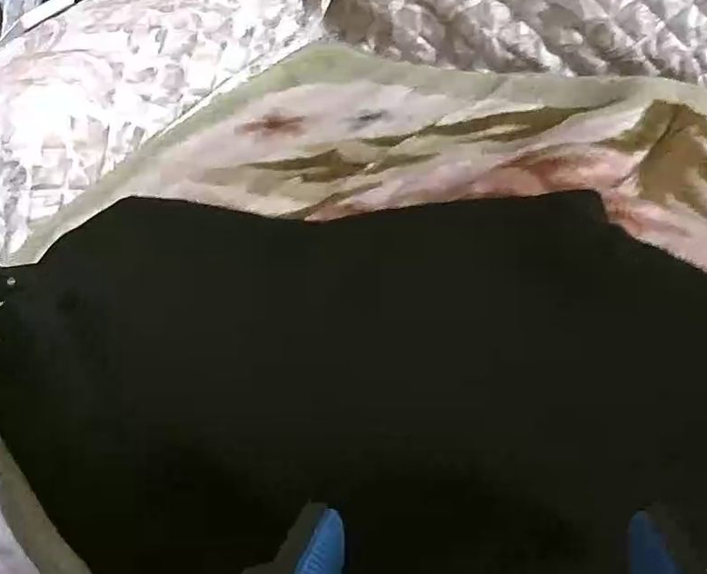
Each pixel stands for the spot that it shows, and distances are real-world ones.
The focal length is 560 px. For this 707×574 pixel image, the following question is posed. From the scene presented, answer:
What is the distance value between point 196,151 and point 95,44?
0.164m

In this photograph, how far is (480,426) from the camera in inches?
6.30

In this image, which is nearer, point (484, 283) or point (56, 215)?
point (484, 283)

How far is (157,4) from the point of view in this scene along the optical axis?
47.9cm

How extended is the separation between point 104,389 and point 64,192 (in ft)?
0.907

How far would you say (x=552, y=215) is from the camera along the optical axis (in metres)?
0.222

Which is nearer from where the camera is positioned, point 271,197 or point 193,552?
point 193,552

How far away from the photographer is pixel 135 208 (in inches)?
14.67

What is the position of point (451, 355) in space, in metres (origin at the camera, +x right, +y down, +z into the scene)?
(0.033, 0.023, 0.186)

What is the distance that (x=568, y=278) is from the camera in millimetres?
193

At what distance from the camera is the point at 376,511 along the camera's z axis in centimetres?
14.8

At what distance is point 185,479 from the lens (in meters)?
0.179

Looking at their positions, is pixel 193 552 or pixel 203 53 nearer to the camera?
pixel 193 552

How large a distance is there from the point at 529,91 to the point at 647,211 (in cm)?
22.0

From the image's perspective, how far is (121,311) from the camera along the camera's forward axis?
27.5cm

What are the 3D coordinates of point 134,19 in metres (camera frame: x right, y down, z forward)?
(-0.220, -0.258, 0.466)

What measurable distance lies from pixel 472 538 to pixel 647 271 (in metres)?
0.117
